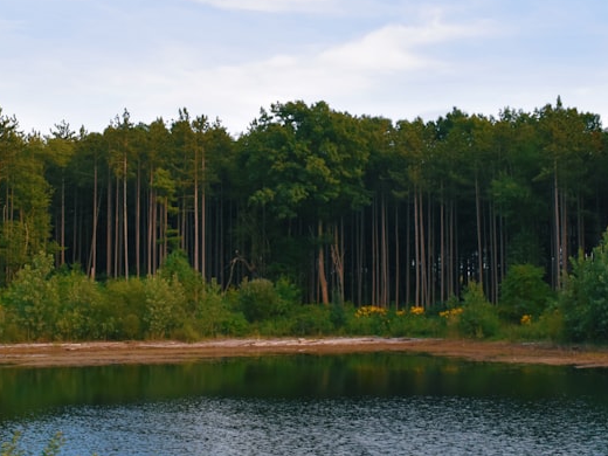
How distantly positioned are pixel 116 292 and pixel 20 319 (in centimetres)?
599

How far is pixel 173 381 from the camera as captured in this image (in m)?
40.9

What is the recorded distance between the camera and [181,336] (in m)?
63.0

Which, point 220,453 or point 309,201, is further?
point 309,201

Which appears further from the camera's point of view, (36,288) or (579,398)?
(36,288)

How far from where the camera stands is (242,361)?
51.1 m

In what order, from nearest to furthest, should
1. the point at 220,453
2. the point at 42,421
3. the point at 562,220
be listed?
the point at 220,453 < the point at 42,421 < the point at 562,220

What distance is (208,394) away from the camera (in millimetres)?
36079

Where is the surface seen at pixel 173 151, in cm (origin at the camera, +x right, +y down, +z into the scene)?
(-1093, -651, 7912)

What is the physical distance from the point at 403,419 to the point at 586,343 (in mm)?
27008

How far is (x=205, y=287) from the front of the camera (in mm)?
66214

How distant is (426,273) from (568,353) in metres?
26.4

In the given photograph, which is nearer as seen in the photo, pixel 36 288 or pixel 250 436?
pixel 250 436

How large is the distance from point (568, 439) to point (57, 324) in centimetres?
4355

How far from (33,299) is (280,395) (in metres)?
30.2

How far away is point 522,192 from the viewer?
67.8 m

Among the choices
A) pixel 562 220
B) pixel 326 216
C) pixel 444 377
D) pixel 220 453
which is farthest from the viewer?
pixel 326 216

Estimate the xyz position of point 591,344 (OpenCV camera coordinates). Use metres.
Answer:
(16.32, 6.65, 51.77)

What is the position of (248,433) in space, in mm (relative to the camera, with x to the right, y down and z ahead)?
(-1557, 5884, 27310)

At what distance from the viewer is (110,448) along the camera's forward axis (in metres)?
24.7

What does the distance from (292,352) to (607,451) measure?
3531 centimetres

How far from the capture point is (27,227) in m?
76.1

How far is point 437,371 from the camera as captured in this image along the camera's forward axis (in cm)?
4373
